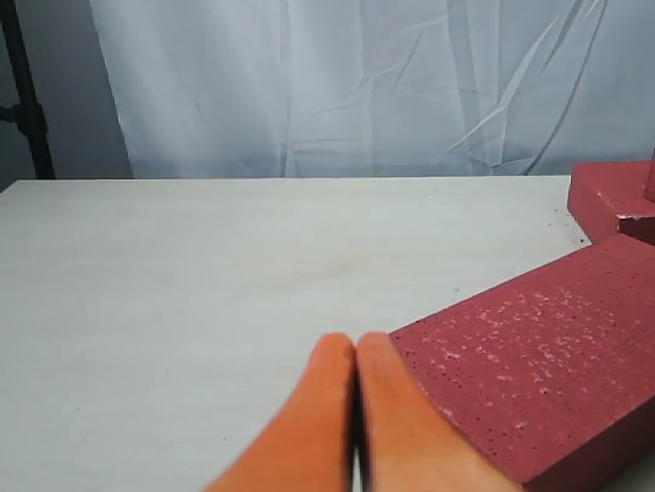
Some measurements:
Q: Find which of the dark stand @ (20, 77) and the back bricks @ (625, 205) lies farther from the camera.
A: dark stand
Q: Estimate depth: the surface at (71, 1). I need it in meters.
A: 0.689
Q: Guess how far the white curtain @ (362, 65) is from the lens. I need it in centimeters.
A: 67.7
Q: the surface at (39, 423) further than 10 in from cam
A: yes
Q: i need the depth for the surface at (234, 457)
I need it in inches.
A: 13.9
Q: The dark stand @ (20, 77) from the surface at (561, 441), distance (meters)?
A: 0.698
